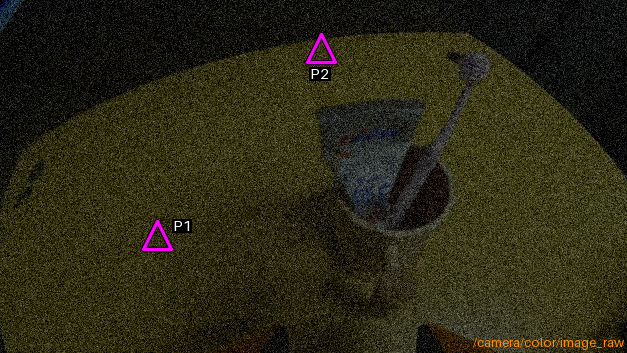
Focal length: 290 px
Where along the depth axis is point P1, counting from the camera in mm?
278 mm or so.

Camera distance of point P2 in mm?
Somewhere near 493 mm.

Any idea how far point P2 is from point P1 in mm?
Roughly 444 mm in a straight line.

